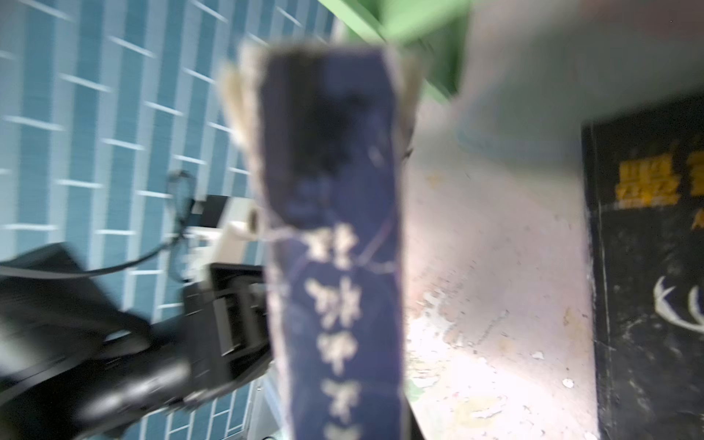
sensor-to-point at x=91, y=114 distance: 34 centimeters.
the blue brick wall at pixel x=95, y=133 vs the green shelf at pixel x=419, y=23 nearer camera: The green shelf.
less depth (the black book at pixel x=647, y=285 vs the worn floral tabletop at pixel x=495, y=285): The black book.
